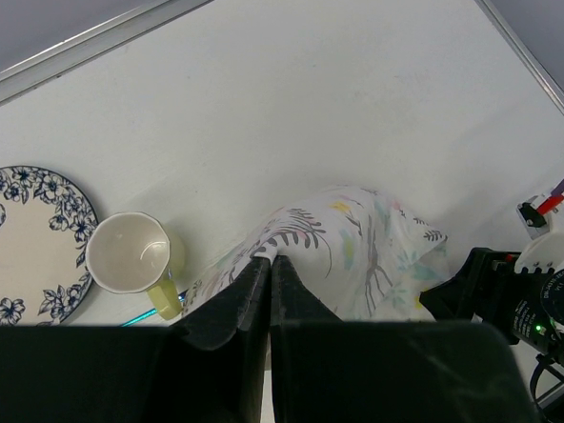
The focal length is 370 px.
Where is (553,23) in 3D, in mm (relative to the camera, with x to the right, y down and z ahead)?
(397, -275, 539)

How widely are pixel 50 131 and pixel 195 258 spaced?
0.267 metres

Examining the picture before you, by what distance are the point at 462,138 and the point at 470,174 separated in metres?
0.053

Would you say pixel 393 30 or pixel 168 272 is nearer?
pixel 168 272

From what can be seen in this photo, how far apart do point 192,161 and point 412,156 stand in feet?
0.990

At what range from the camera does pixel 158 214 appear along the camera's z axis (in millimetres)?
489

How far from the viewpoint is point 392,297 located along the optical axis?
468mm

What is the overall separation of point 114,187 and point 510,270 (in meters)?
0.473

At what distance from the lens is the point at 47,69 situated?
0.533 m

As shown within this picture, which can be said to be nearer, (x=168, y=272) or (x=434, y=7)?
(x=168, y=272)

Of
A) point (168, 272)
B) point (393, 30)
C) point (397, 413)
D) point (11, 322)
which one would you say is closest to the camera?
point (397, 413)

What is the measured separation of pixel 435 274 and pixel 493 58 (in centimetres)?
34.1

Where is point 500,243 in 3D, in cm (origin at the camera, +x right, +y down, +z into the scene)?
(29.5, 4.3, 49.5)

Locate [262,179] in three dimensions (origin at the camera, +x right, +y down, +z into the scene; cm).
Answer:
(-2.6, -4.3, 50.2)

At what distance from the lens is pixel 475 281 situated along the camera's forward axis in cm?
36.7

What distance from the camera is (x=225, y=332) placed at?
0.237 feet

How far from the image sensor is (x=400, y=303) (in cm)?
46.7

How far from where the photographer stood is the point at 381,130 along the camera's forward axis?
1.707 ft

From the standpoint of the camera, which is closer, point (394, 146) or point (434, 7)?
point (394, 146)

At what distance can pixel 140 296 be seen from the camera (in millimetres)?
468

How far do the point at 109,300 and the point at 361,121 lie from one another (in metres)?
0.410

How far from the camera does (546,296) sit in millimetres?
276

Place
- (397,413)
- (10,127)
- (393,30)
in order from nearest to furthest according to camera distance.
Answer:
(397,413), (10,127), (393,30)
